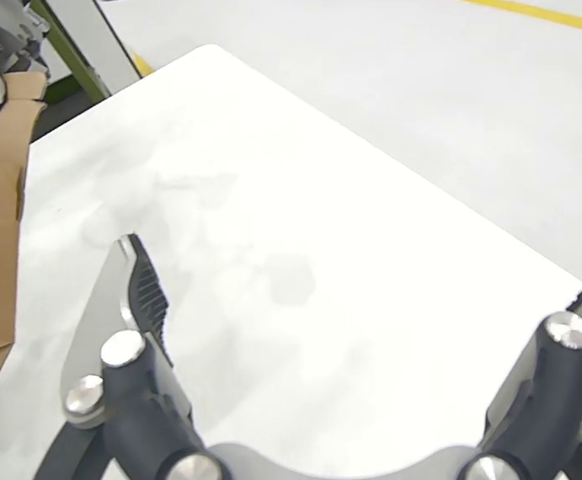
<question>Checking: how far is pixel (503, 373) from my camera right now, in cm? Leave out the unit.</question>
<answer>27.2</answer>
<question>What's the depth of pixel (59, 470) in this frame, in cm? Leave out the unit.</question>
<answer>8.4</answer>
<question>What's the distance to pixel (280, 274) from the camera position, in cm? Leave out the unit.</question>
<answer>39.7</answer>
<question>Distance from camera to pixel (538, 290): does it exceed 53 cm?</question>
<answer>no</answer>
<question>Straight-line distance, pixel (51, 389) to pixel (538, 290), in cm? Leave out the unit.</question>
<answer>44.2</answer>
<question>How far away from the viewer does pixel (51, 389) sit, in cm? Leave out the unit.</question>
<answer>41.4</answer>
